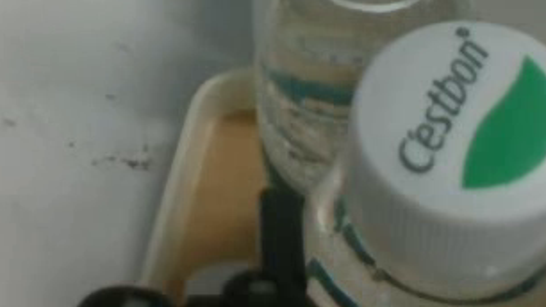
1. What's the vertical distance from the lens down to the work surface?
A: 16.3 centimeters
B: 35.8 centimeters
B
